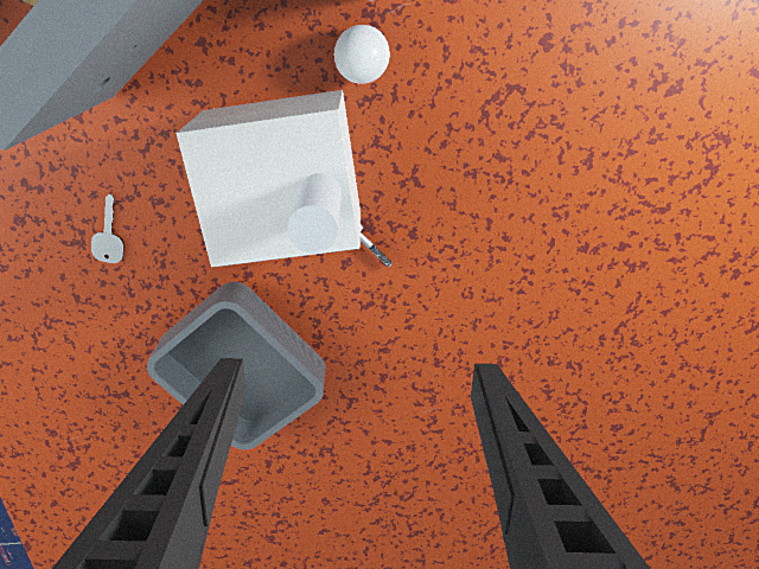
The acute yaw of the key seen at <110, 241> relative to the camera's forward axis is 16°.
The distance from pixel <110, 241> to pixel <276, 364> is 6.9 in.
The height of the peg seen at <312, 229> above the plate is 2.6 in.
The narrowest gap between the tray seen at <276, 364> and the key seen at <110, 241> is 2.8 in.
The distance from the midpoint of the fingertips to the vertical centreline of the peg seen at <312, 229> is 2.8 in.
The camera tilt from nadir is 26°.
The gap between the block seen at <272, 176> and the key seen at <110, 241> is 3.4 in.
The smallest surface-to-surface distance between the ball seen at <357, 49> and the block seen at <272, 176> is 0.4 in.
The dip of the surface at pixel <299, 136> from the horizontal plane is 0°.
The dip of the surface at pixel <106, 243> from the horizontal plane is 0°.
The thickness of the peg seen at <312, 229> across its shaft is 1.1 in.
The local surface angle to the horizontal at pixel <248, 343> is 0°.
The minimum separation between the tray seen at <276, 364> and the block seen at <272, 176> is 1.9 in.
